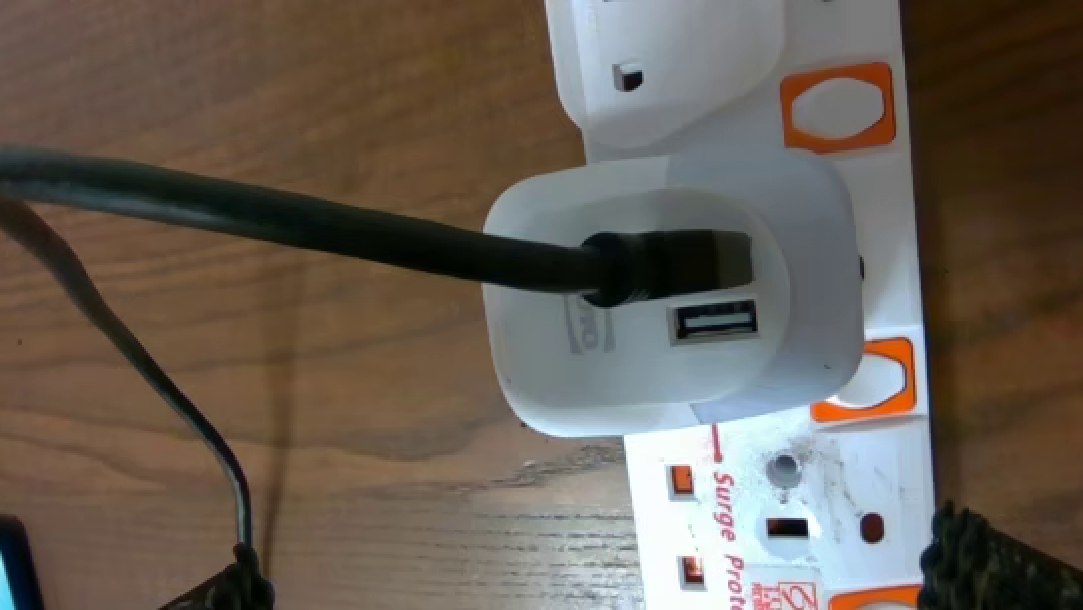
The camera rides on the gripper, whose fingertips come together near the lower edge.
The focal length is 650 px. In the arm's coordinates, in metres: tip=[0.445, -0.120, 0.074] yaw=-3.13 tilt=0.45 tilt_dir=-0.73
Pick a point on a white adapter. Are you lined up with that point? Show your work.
White adapter: pixel (741, 352)
Going straight down, the gripper lands at: (662, 481)
Offset right in the image ≈ 0.020 m
Offset up in the image ≈ 0.035 m
Image right, in the arm's axes = (cos(yaw), sin(yaw)) = (cos(-3.13), sin(-3.13)) = (-1.000, -0.012)
Image up, in the arm's axes = (-sin(yaw), cos(yaw)) = (0.012, -1.000)
Move = offset right × image right + offset up × image up = 0.020 × (-1.000, -0.012) + 0.035 × (0.012, -1.000) = (-0.020, -0.035) m
New position = tip + move = (0.445, -0.120) + (-0.020, -0.035) = (0.425, -0.155) m
Length of the move = √((-0.020)² + (-0.035)²) = 0.040 m
Lined up (within 0.02 m)? 0.040 ≥ 0.02, so no
